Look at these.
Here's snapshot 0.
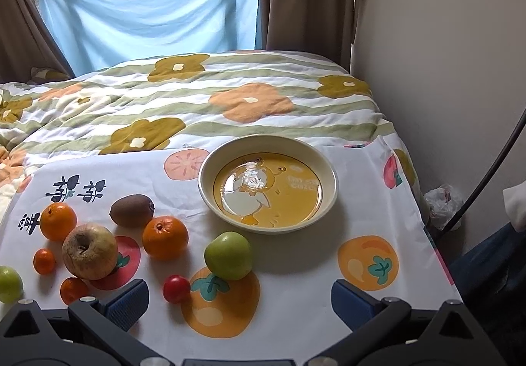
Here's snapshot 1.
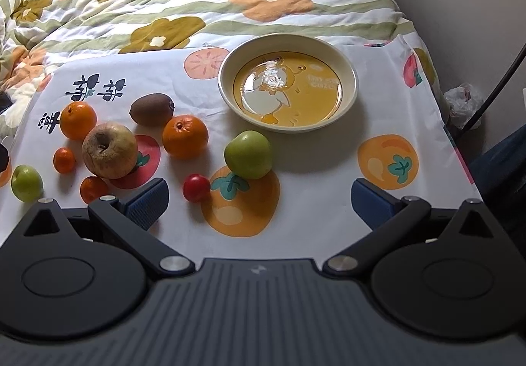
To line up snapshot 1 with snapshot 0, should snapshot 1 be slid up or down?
down
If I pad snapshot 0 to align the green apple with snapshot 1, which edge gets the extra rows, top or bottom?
bottom
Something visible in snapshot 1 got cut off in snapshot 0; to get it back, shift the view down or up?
down
